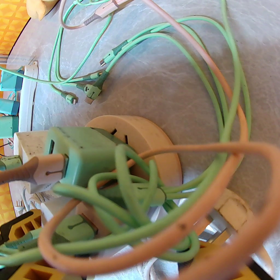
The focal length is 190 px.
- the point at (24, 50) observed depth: 37.3 centimeters
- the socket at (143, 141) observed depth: 11.8 centimeters
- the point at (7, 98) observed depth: 49.2 centimeters
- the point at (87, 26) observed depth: 19.5 centimeters
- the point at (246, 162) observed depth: 10.2 centimeters
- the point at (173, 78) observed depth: 13.1 centimeters
